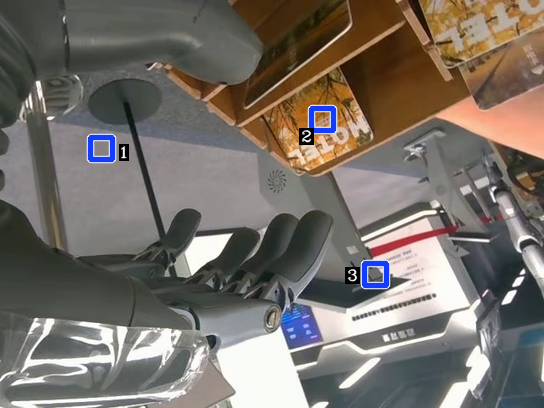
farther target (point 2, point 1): point 1
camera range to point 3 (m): 1.27
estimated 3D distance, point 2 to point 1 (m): 1.62
